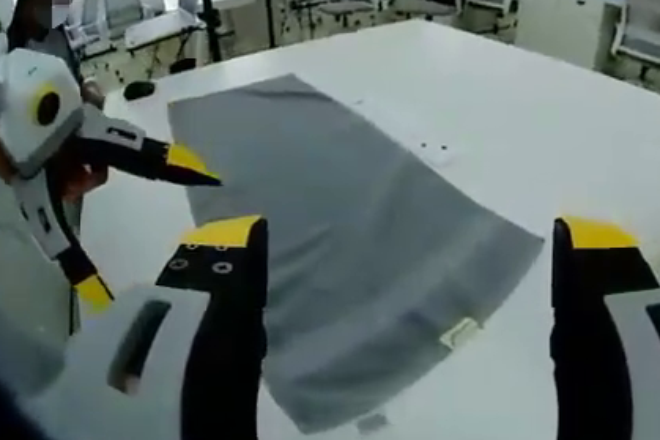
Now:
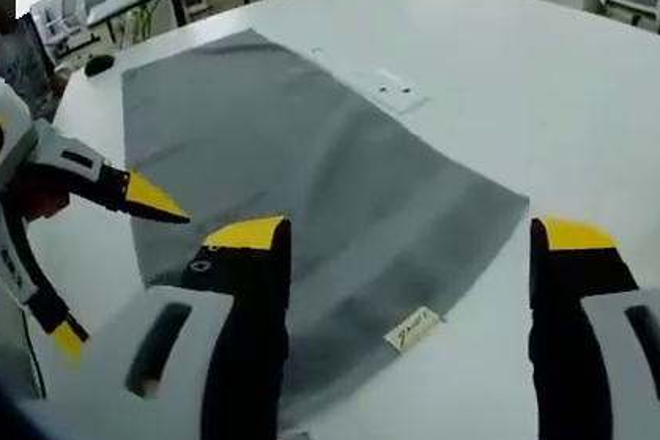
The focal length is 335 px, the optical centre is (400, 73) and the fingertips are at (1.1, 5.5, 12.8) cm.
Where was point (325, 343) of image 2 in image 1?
[393, 342]
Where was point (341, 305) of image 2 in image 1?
[406, 314]
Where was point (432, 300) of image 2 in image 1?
[473, 312]
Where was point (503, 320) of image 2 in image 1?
[527, 328]
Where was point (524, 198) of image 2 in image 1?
[541, 239]
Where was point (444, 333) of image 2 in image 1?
[484, 337]
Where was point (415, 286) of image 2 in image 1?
[459, 301]
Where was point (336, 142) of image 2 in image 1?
[390, 191]
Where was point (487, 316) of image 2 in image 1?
[514, 323]
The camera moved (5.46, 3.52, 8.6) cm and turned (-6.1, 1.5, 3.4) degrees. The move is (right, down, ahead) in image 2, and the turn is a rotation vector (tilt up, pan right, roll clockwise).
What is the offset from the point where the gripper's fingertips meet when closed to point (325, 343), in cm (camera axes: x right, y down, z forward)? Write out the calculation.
Match in image 1: (393, 342)
Lens distortion: too large to triangulate
Estimated depth: about 17.6 cm
Right of the camera: about -5.4 cm
Down from the camera: about 19.2 cm
From the fingertips = (right, down, depth) - fingertips = (-5.4, 19.2, 17.6) - (1.1, 5.5, 12.8) = (-6.5, 13.7, 4.8) cm
Between the fingers? no
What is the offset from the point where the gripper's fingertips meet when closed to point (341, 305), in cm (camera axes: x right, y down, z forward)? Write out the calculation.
Match in image 1: (406, 314)
Lens distortion: too large to triangulate
Estimated depth: about 20.5 cm
Right of the camera: about -4.5 cm
Down from the camera: about 17.5 cm
From the fingertips = (right, down, depth) - fingertips = (-4.5, 17.5, 20.5) - (1.1, 5.5, 12.8) = (-5.6, 12.0, 7.7) cm
Between the fingers? no
